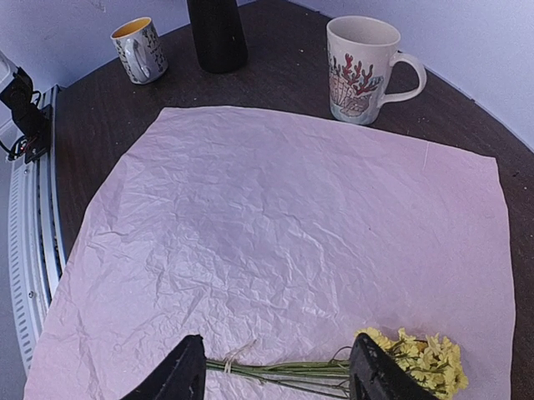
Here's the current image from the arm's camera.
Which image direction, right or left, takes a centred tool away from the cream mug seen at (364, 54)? Left.
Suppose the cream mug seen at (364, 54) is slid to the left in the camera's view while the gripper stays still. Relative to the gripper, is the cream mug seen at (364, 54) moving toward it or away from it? Toward it.
